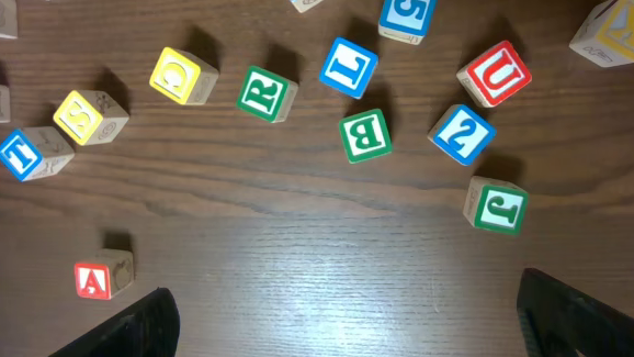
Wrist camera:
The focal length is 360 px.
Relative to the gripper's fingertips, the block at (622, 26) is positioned 16.7 cm to the right, 6.6 cm up and 15.4 cm forward.
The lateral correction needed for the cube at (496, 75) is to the right.
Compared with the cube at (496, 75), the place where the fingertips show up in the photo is lower.
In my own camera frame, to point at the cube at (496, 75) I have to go up.
